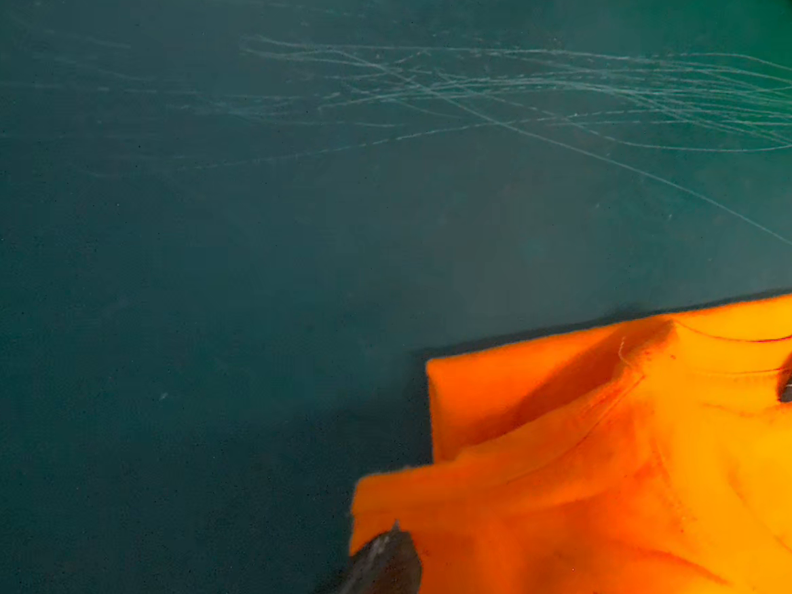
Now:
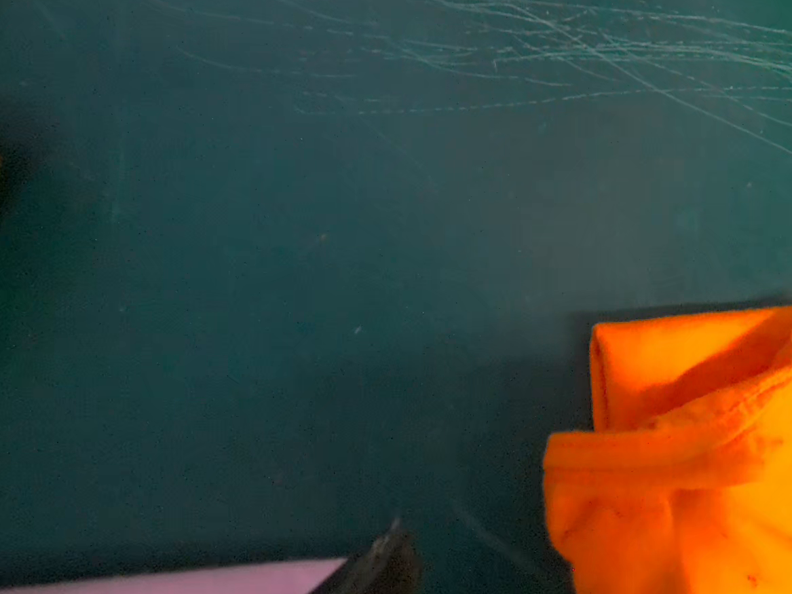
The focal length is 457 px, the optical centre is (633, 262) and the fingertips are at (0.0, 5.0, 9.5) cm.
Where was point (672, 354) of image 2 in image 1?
[510, 380]
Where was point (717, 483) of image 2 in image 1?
[544, 505]
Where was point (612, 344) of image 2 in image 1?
[443, 379]
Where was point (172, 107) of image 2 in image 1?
out of view
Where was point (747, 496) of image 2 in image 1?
[584, 512]
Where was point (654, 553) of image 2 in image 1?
[483, 584]
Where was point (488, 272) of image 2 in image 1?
[316, 320]
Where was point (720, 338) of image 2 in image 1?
[561, 359]
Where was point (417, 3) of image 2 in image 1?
[231, 56]
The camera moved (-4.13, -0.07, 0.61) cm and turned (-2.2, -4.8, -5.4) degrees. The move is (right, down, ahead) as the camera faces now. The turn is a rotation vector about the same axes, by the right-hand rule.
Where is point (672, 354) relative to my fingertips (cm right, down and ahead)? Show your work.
In image 1: (510, 380)
Lens distortion: small
Without the rotation = (510, 380) rotated by (2.2, 4.8, 5.4) degrees = (542, 349)
Parallax in x = 542 − 672 = -130 px
Pixels from centre = 542 − 633 = -91 px
Depth = (focal length × move right − pixels from centre × move ahead) / parallax = (457 × (-4.13) − (-91) × 0.61) / (-130) = (-1887.41 − (-55.51)) / (-130) = -1831.9 / (-130) = 14.1 cm
Right of the camera ≈ 1.2 cm
Down from the camera ≈ 2.6 cm
Offset = (right, down, depth) − fingertips = (1.2, 2.6, 14.1) − (0.0, 5.0, 9.5) = (1.2, -2.4, 4.6) cm
Is that point where the fingertips would close? no
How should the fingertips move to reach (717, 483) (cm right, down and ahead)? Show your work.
In image 1: (544, 505)
Lens distortion: small
Without the rotation = (544, 505) rotated by (2.2, 4.8, 5.4) degrees = (564, 472)
Parallax in x = 564 − 717 = -153 px
Pixels from centre = 564 − 633 = -69 px
Depth = (focal length × move right − pixels from centre × move ahead) / parallax = (457 × (-4.13) − (-69) × 0.61) / (-153) = (-1887.41 − (-42.09)) / (-153) = -1845.32 / (-153) = 12.1 cm
Right of the camera ≈ 2.2 cm
Down from the camera ≈ 5.5 cm
Offset = (right, down, depth) − fingertips = (2.2, 5.5, 12.1) − (0.0, 5.0, 9.5) = (2.2, 0.5, 2.6) cm
Is that point where the fingertips would close? no
